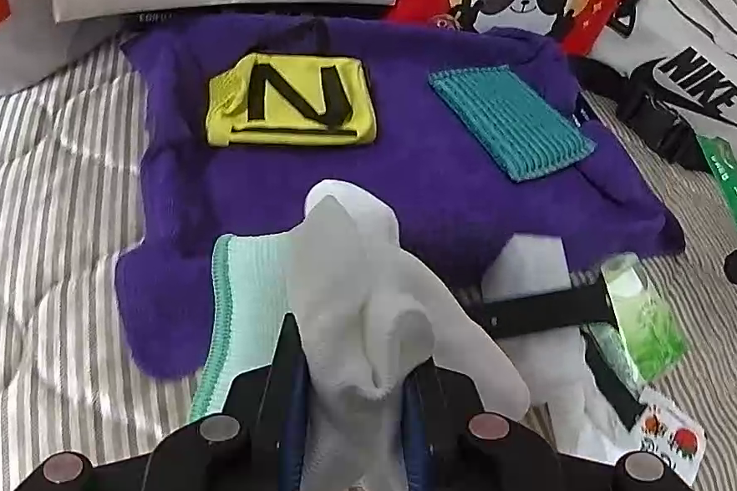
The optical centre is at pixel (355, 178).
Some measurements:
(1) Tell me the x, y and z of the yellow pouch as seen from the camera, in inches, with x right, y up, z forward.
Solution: (-1.7, 2.5, 12.7)
